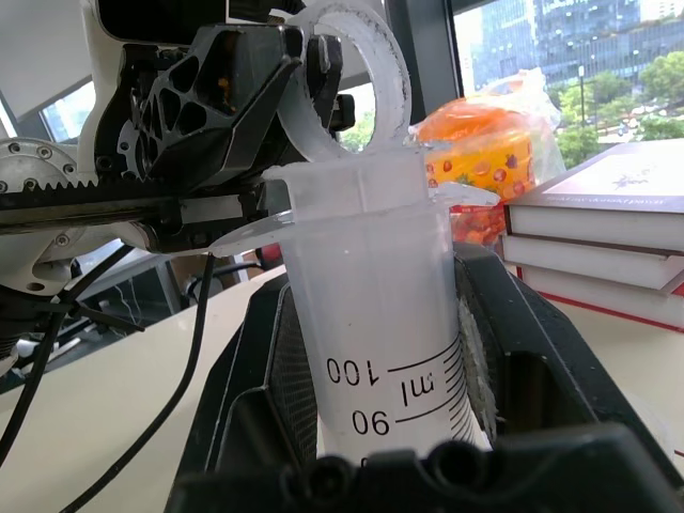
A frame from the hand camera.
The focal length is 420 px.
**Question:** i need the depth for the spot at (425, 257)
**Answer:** 76mm

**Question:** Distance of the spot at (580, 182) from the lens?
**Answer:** 453mm

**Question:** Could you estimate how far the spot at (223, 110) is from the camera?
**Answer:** 90mm

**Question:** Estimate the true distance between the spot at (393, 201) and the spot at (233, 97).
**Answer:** 40mm

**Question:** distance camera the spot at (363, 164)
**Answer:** 73mm

